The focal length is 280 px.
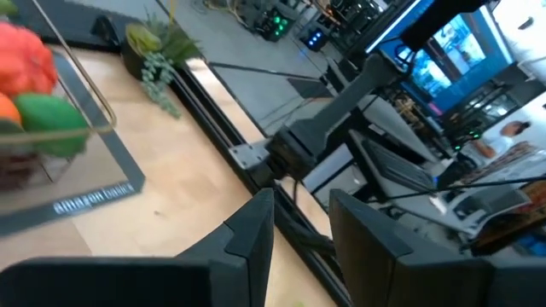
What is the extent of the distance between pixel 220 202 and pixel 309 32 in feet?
18.013

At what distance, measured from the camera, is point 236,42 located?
365.7 centimetres

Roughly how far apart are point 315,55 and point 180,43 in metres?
5.358

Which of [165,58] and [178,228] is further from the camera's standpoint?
[165,58]

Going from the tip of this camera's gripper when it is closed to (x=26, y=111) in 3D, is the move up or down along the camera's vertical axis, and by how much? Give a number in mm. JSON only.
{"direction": "up", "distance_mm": 58}

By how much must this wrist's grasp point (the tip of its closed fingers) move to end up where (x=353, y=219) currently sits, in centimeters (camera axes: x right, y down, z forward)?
(1.2, -0.1, -3.0)

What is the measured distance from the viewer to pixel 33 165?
0.859 feet

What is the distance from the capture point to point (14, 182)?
10.75 inches

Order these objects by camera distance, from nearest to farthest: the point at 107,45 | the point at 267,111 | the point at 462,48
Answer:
the point at 107,45, the point at 462,48, the point at 267,111

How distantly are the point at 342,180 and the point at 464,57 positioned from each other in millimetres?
1320

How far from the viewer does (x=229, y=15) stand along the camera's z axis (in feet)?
13.876

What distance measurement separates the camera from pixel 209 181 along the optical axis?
19.12 inches

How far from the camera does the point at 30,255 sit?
26.4cm

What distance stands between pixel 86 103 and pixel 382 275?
48.8 centimetres

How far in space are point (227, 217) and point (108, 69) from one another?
346mm

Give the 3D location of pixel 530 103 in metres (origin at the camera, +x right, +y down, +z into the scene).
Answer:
(2.971, -0.610, 3.185)

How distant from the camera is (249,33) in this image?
13.978ft

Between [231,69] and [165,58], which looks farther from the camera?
[231,69]

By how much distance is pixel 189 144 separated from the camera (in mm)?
514

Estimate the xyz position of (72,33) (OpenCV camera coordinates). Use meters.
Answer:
(-0.350, -0.211, 0.471)

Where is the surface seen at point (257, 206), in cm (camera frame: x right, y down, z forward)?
(-0.6, 1.6, 8.9)

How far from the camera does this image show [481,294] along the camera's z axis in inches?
1.45

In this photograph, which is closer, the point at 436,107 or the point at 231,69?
the point at 436,107

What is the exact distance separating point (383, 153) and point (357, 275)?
3.389 ft

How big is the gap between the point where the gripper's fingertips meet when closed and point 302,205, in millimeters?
520

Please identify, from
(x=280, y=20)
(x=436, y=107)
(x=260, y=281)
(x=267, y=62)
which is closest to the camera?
(x=260, y=281)

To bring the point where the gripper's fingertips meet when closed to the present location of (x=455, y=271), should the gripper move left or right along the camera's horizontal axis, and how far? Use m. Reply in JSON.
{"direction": "right", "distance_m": 0.017}
